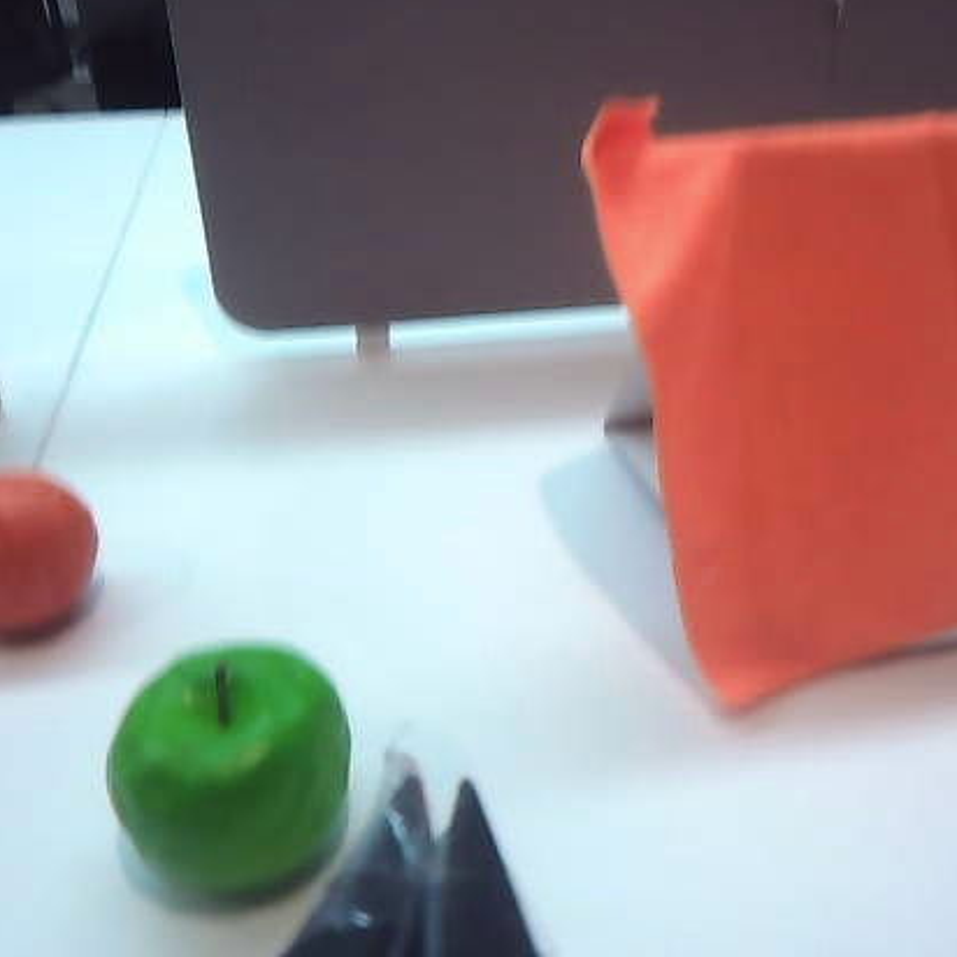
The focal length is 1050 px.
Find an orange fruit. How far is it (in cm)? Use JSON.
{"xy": [8, 549], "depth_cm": 44.7}
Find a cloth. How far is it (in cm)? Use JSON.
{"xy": [888, 368], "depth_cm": 44.0}
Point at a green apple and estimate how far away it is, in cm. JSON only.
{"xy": [231, 763], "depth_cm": 33.7}
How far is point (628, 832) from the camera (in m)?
0.393
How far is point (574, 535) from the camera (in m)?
0.556
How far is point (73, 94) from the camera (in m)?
3.125
